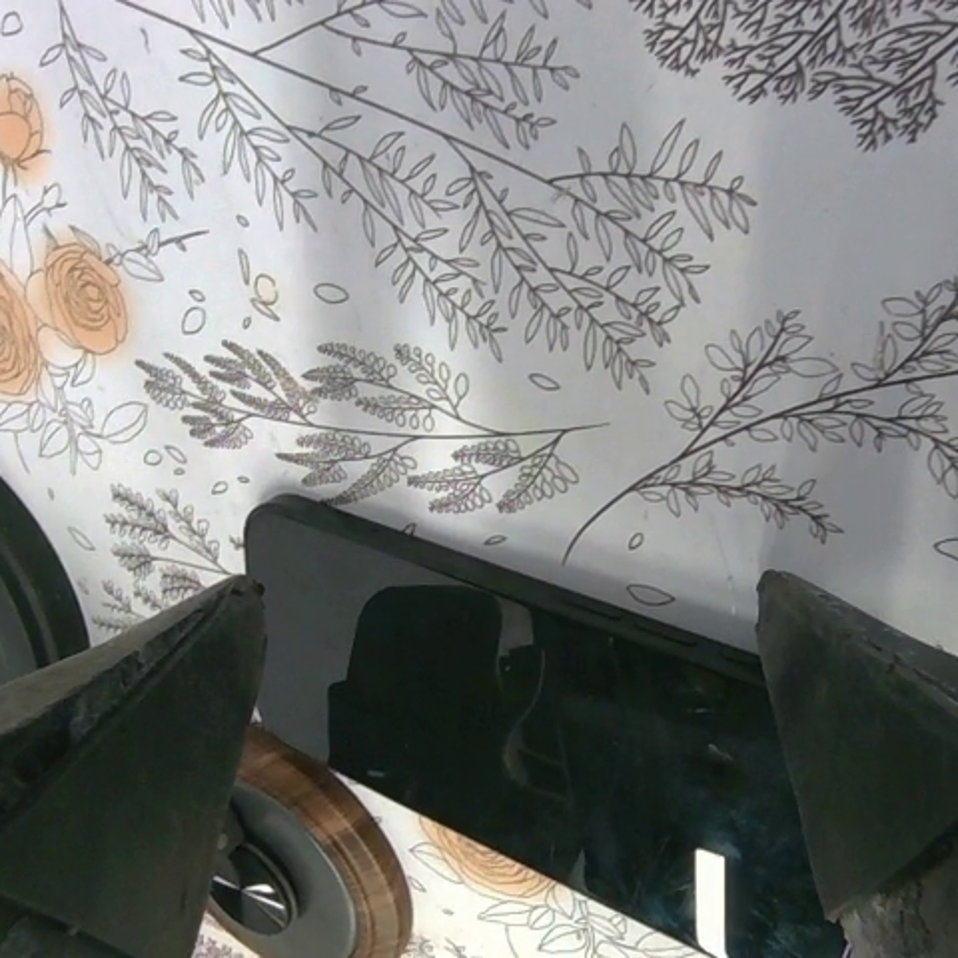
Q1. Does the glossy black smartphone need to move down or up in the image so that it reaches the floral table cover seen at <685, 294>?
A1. up

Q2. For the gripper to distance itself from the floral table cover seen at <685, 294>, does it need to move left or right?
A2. left

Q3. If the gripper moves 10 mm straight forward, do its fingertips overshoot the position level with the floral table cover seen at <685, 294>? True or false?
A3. false

